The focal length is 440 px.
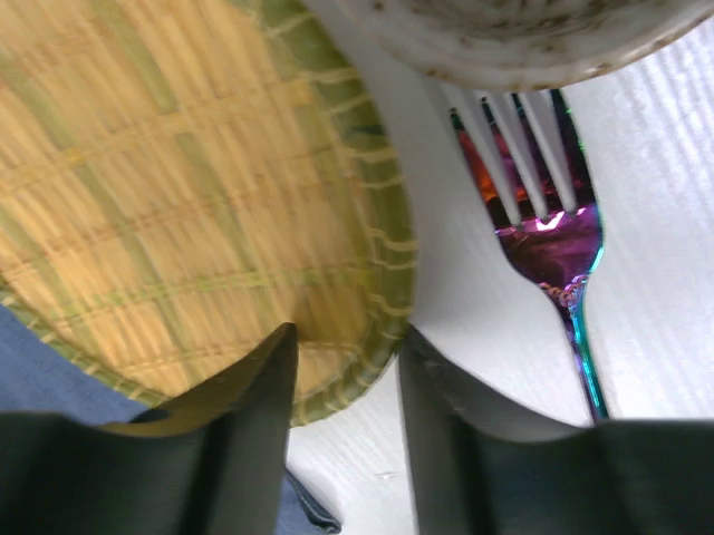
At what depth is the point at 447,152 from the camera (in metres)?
0.117

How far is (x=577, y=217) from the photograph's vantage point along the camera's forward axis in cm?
11.6

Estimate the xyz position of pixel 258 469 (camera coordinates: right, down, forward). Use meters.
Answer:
(-0.020, 0.040, 0.087)

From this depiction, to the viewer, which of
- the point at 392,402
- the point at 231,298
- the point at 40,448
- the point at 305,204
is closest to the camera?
the point at 40,448

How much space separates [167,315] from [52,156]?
0.067m

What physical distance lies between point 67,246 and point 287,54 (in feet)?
0.380

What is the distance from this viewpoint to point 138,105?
127 millimetres

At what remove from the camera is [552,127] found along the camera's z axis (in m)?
0.106

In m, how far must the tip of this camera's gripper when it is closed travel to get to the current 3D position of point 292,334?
0.021

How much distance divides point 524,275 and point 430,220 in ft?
0.108

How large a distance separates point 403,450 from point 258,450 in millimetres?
119

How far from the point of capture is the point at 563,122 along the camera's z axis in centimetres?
10.5

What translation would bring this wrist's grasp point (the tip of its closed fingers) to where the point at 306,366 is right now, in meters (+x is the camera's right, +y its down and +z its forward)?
(-0.015, 0.014, 0.010)

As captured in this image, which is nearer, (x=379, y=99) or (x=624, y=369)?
(x=379, y=99)

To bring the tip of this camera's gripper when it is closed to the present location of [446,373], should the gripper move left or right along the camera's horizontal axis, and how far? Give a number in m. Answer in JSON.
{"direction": "right", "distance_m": 0.024}

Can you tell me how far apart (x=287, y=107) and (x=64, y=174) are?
0.087 m

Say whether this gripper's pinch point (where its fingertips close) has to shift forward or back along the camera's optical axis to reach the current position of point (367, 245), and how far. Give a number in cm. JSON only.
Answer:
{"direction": "back", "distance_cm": 2.1}

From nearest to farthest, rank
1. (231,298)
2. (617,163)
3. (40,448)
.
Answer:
(40,448)
(617,163)
(231,298)

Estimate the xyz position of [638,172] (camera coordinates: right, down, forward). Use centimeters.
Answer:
(6.9, -2.4, 10.6)

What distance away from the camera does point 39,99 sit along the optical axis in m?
0.134

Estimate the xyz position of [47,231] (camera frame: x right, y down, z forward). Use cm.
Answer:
(-11.5, -1.5, 16.0)

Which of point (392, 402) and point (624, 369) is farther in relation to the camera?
point (392, 402)

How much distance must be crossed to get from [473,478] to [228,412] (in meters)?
0.042

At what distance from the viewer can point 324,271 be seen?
0.453ft

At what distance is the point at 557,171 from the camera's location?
11.1cm

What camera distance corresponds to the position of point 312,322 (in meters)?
0.148

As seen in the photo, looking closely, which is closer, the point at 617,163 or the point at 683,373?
the point at 617,163
